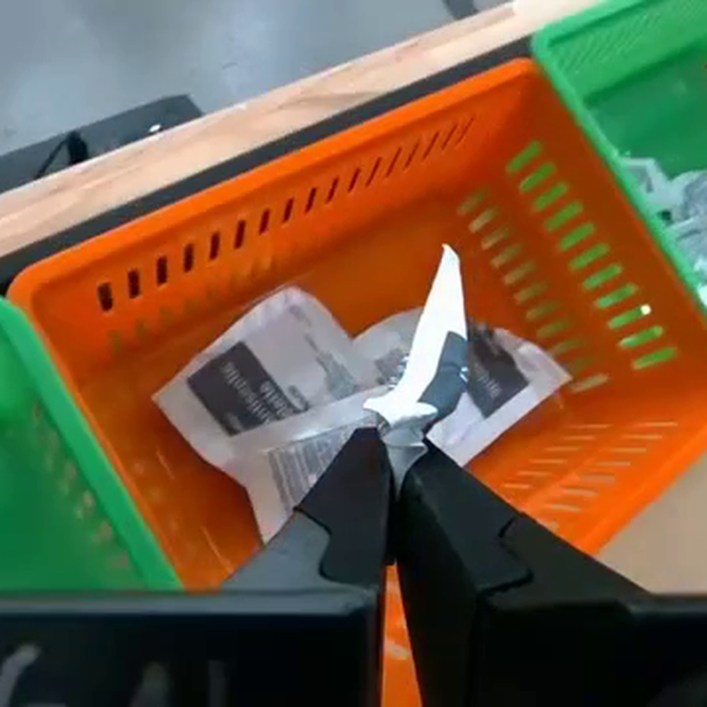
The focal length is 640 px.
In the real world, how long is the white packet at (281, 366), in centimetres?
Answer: Maybe 5.5 centimetres.
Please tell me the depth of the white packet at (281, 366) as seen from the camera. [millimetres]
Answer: It's about 179 millimetres away.
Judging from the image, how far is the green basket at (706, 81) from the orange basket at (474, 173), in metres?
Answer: The distance is about 0.143 metres.
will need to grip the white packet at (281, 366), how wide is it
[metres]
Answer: Best guess: 0.029 metres.
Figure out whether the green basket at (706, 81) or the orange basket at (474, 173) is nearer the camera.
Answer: Should be the orange basket.
